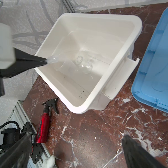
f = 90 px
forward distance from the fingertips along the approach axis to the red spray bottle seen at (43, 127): 23.5 cm
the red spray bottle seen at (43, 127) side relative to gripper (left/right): left
